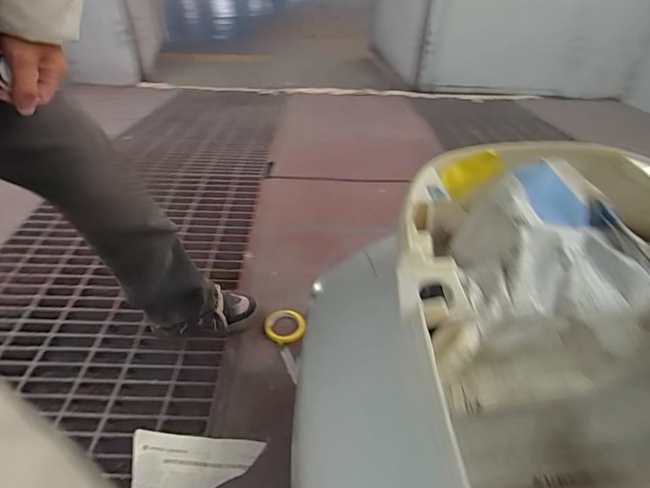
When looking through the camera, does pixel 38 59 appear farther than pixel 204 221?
No

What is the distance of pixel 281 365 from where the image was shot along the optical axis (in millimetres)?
991

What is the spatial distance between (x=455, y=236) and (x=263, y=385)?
0.747 meters

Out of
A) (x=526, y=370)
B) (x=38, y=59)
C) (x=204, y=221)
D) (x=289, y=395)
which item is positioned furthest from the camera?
(x=204, y=221)

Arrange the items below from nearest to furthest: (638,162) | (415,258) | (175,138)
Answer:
1. (415,258)
2. (638,162)
3. (175,138)

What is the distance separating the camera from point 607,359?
28.2cm

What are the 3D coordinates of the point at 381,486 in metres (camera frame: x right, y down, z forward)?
(0.026, 0.110, 0.197)

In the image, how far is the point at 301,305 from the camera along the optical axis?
3.694 ft

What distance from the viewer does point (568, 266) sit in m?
0.260

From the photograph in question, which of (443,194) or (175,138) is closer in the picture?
(443,194)

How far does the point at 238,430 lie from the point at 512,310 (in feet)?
2.567

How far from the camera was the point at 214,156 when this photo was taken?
1.792 m

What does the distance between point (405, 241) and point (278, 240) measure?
1.116m

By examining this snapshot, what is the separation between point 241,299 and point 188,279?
198 millimetres

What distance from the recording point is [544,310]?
0.833 ft

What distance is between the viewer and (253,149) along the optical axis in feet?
6.109

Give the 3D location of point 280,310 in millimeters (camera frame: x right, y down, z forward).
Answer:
(-113, 171, 1109)

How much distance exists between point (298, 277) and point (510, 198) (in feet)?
3.110

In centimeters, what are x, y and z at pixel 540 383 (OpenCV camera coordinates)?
(14.9, 9.6, 29.8)

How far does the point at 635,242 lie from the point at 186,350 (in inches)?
37.46

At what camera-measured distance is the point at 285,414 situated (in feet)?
2.958

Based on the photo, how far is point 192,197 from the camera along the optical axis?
150.5cm
